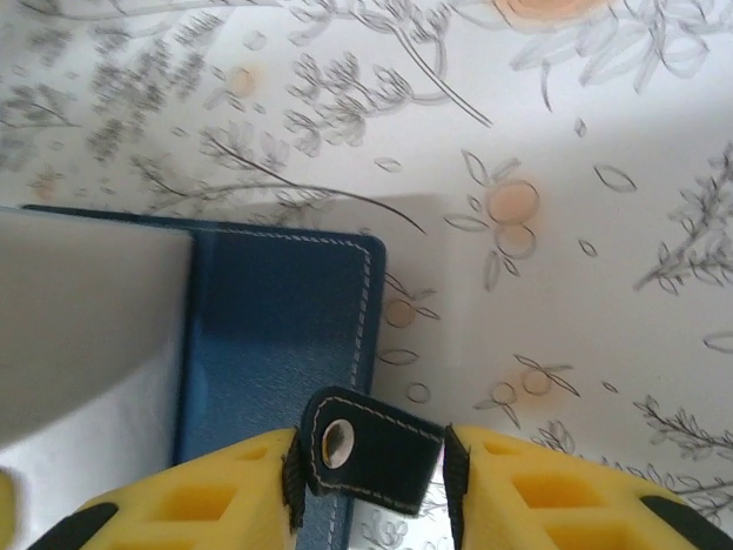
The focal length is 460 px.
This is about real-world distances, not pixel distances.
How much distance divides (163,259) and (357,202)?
2.24 inches

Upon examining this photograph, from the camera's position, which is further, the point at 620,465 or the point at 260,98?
the point at 260,98

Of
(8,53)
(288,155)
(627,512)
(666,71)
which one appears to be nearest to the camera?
(627,512)

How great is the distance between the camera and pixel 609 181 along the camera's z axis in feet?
0.360

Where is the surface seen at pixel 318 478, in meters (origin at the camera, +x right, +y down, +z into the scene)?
(-0.009, 0.040, 0.090)

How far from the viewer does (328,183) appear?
5.37 inches

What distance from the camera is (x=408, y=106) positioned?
0.127m

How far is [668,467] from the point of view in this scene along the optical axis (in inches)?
4.18

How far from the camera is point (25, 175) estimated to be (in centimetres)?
18.4

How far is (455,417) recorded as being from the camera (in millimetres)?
124

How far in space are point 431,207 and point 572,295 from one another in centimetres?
4.3

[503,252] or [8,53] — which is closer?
[503,252]

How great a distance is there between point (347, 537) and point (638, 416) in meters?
0.083

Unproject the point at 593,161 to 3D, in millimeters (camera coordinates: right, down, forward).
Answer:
(56, -28, 111)

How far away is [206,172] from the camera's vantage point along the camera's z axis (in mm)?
152

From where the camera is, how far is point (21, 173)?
0.607 feet

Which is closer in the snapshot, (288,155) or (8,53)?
(288,155)

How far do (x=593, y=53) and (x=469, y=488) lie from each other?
0.339 ft

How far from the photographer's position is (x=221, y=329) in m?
0.134

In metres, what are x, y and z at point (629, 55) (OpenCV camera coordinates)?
(0.063, -0.052, 0.108)

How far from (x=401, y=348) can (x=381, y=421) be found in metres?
0.032

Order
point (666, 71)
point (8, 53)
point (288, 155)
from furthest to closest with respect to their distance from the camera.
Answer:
1. point (8, 53)
2. point (288, 155)
3. point (666, 71)

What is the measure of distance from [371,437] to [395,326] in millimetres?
38
